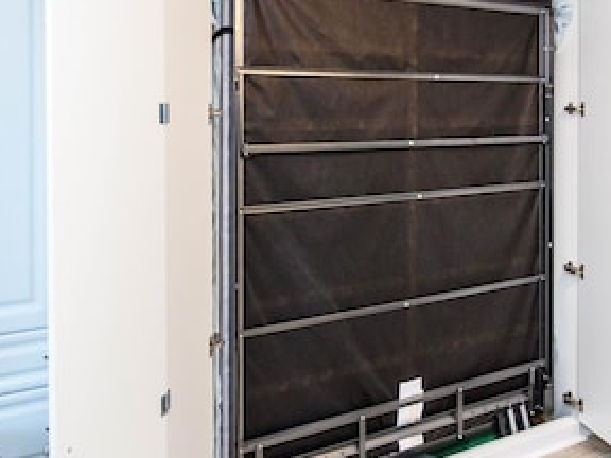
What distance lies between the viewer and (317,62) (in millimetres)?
2510

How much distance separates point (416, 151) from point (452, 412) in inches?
47.0

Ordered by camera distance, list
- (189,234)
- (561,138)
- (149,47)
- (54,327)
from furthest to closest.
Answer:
(561,138) > (189,234) > (149,47) > (54,327)

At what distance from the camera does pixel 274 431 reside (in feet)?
8.50

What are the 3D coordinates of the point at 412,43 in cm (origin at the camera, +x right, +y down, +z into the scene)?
(45, -78, 265)

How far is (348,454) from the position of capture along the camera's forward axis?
106 inches

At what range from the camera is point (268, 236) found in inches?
98.9

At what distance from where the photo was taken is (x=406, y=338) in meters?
2.76

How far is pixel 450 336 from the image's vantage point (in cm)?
285

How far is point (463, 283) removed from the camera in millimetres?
2854

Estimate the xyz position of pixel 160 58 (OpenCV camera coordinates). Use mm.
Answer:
(-363, -449, 1788)

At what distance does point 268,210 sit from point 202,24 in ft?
2.34

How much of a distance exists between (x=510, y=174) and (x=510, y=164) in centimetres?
5

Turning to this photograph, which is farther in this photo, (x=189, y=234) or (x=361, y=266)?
(x=361, y=266)

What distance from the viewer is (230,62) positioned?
2396 mm

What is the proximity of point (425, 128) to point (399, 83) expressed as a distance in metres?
0.22

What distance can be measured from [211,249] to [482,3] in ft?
5.21

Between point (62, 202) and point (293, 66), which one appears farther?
point (293, 66)

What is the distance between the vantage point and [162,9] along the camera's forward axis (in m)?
1.79

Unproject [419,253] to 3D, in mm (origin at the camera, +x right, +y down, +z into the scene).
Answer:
(499, 104, 2753)

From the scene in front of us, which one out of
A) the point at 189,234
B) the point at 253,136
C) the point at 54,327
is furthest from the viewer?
the point at 253,136

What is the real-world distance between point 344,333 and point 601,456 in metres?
1.34
